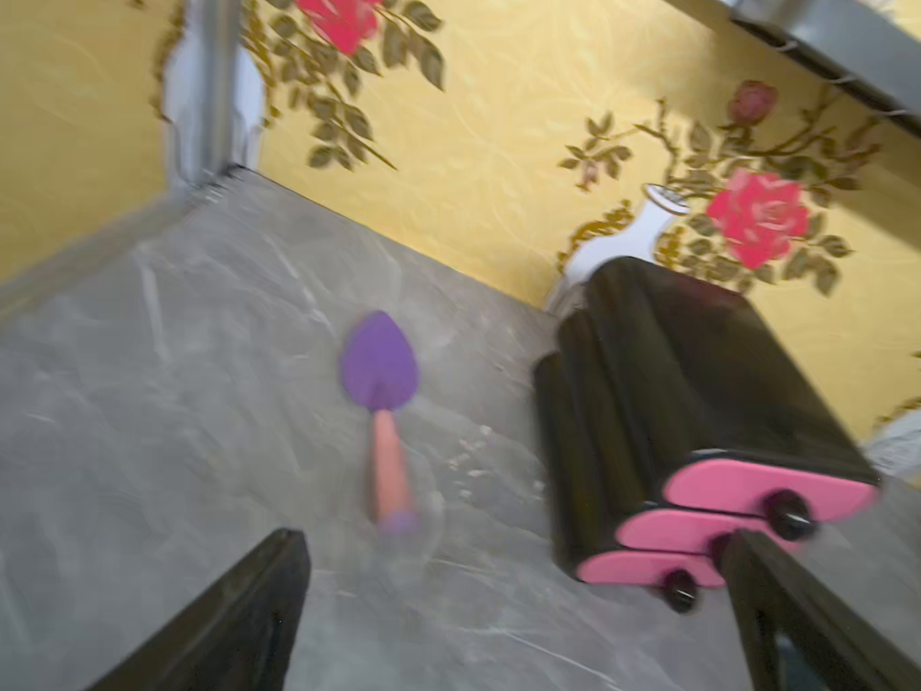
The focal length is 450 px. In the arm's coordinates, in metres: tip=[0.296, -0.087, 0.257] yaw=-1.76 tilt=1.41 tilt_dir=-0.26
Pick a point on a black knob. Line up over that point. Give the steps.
Black knob: pixel (786, 513)
Where the gripper would land: below the picture
Gap right in the picture ≈ 0.238 m
Gap up in the picture ≈ 0.110 m
Picture right, in the arm's axes = (cos(yaw), sin(yaw)) = (cos(-1.76), sin(-1.76)) = (-0.188, -0.982)
Picture up, in the arm's axes = (-sin(yaw), cos(yaw)) = (0.982, -0.188)
Move = gap right × picture right + gap up × picture up = 0.238 × (-0.188, -0.982) + 0.110 × (0.982, -0.188) = (0.063, -0.254) m
New position = tip + move = (0.296, -0.087) + (0.063, -0.254) = (0.359, -0.341) m
Distance to move = √(0.063² + (-0.254)²) = 0.262 m
Already lined up (within 0.02 m)? 0.262 ≥ 0.02, so no
